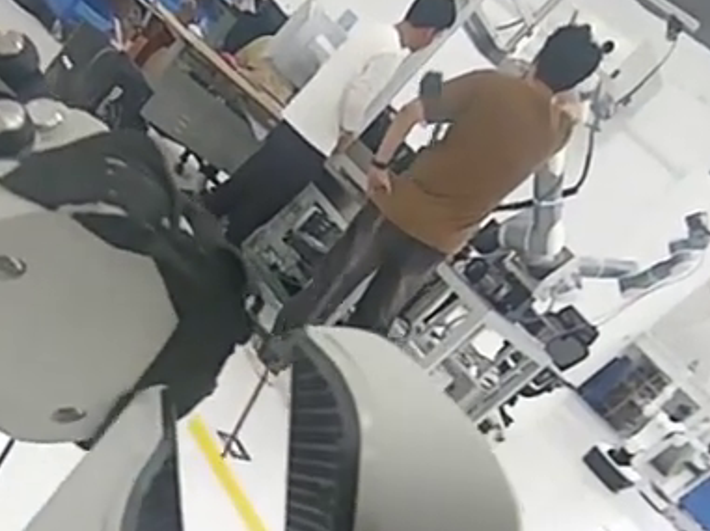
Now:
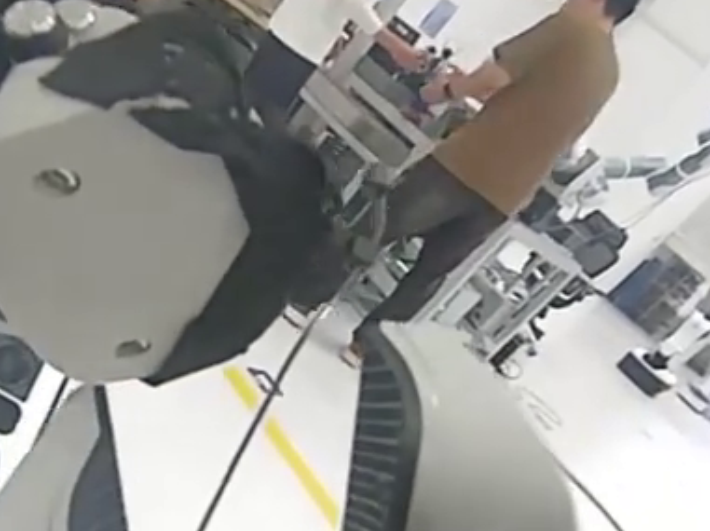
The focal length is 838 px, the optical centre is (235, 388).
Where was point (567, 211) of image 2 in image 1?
[541, 304]
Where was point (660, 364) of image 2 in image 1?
[624, 460]
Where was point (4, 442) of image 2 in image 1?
out of view
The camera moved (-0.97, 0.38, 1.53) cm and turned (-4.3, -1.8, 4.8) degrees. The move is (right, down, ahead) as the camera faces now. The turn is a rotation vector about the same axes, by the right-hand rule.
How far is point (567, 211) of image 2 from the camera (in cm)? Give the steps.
In image 1: (541, 304)
Lens distortion: small
With the camera's turn undone = (541, 304) rotated by (4.3, 1.8, -4.8) degrees = (564, 211)
Disparity in x = 564 - 567 = -3 px, too small to triangulate
Depth by eye ~ 425.3 cm
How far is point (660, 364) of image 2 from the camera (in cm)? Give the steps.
In image 1: (624, 460)
Lens distortion: small
With the camera's turn undone = (624, 460) rotated by (4.3, 1.8, -4.8) degrees = (658, 363)
Disparity in x = 658 - 660 = -2 px, too small to triangulate
Depth by eye ~ 639.4 cm
